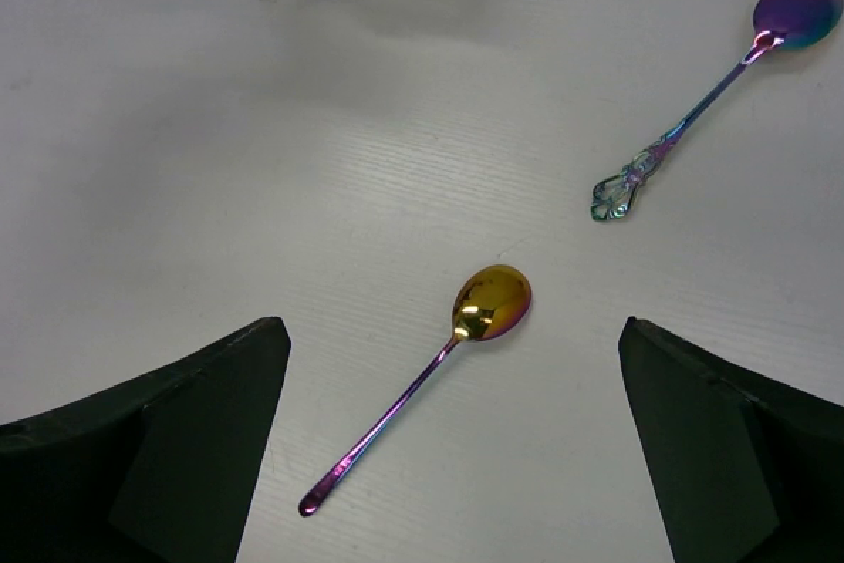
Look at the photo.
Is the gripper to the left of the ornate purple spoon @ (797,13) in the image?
yes
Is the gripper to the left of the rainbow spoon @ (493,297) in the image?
yes
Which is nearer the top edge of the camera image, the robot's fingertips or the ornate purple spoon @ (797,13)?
the ornate purple spoon @ (797,13)
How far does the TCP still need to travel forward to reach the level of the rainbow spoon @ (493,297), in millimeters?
118 mm
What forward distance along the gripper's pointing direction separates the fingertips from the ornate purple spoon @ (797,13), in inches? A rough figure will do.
9 in
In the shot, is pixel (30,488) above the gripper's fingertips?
no
